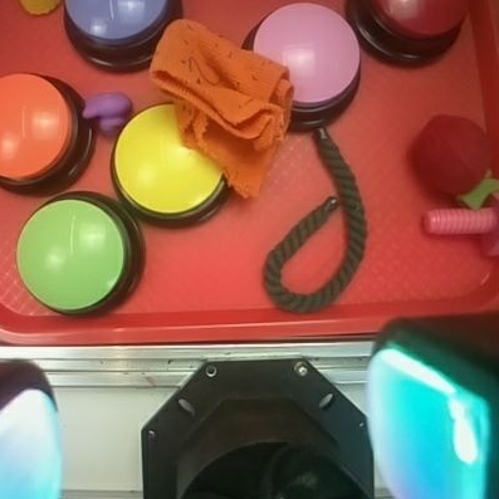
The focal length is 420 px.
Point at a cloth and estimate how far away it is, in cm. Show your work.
Position in the image: (221, 98)
Opposite edges: (149, 74), (281, 141)
Size in pixels = sqrt((281 - 149)**2 + (141 - 74)**2) = 148 px
Real size ~ 8.4 cm
Depth = focal length * real size / size in pixels = 420 * 8.4 / 148 = 23.8 cm
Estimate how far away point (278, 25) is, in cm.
26.7
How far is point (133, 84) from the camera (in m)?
0.303
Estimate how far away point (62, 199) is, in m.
0.265
